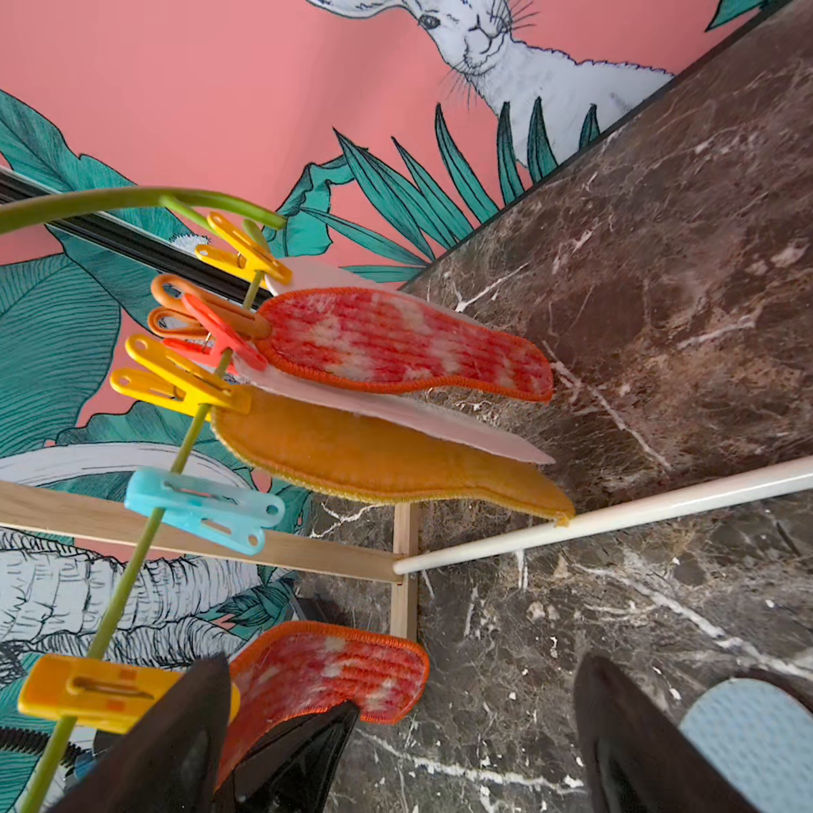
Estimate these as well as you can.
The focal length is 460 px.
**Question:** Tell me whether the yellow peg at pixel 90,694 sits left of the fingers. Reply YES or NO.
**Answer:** YES.

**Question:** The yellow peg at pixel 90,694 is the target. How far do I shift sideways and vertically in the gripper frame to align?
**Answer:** Left by 8.7 cm, then down by 3.5 cm.

